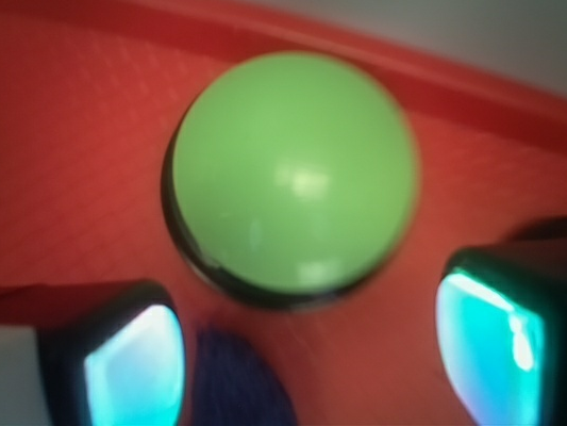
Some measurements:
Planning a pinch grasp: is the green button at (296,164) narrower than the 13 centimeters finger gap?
yep
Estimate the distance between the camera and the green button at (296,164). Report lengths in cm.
~9.7 centimeters
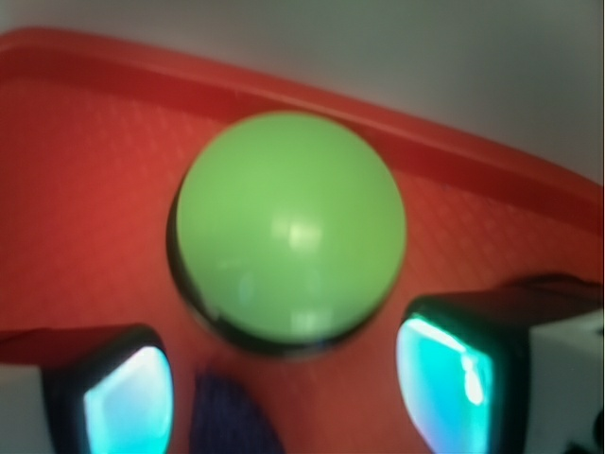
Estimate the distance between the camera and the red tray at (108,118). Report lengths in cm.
~13.2 centimeters
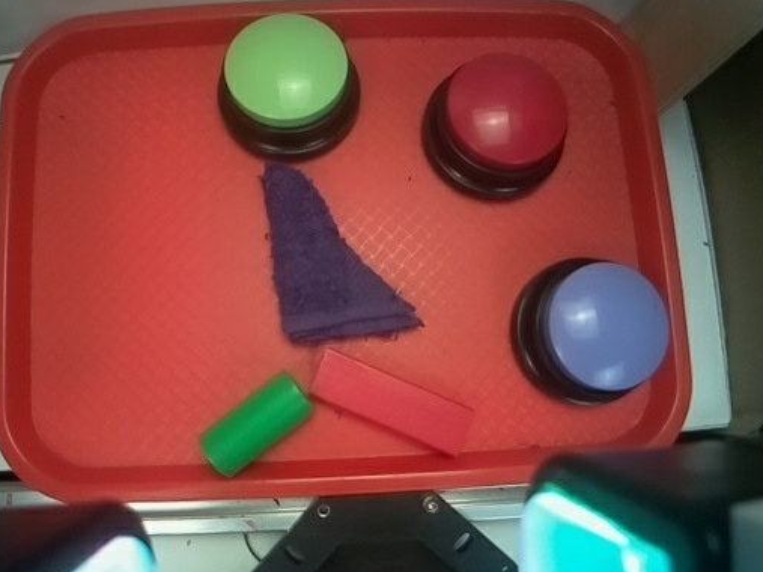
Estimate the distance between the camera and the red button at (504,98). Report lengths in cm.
~26.6 centimeters
